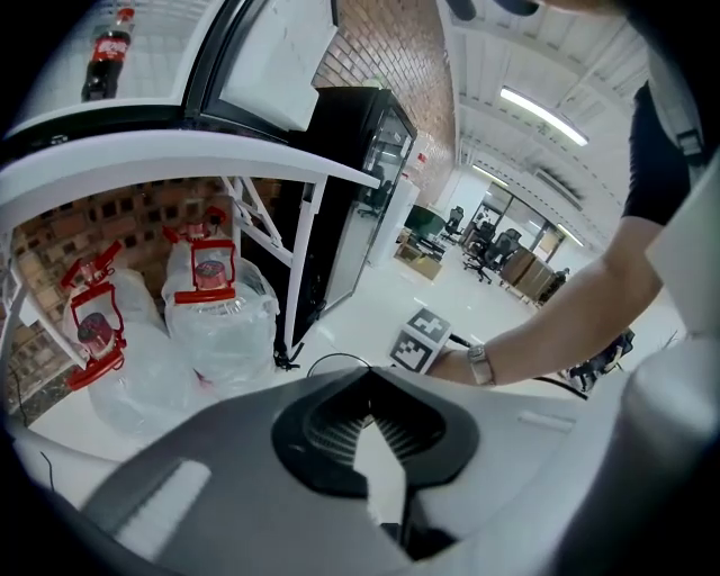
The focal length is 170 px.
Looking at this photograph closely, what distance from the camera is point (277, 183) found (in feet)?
2.196

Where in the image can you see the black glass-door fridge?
(367, 167)

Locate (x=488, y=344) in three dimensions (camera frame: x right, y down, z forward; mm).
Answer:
(168, 77, 189)

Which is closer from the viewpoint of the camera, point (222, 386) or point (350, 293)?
point (222, 386)

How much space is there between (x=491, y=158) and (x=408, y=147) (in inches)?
183.18

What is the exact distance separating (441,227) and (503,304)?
1701mm

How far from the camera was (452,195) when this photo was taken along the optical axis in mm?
4256

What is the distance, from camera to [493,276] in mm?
3237

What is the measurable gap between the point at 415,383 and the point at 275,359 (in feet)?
2.327

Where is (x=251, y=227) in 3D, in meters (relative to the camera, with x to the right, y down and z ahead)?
(-0.357, -0.190, 0.471)

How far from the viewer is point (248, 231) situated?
47.6 cm

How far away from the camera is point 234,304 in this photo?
0.293m

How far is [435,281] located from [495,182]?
4407mm

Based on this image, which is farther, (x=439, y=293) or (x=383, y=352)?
(x=439, y=293)

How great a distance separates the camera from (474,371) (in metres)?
0.186

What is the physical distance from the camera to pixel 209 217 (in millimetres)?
434

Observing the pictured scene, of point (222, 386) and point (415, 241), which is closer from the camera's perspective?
point (222, 386)

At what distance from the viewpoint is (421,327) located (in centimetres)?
21.4
